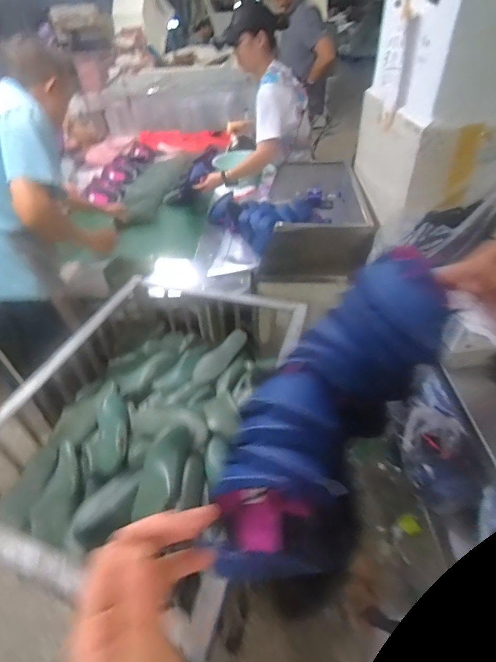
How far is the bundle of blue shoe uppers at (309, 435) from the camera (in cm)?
41.3
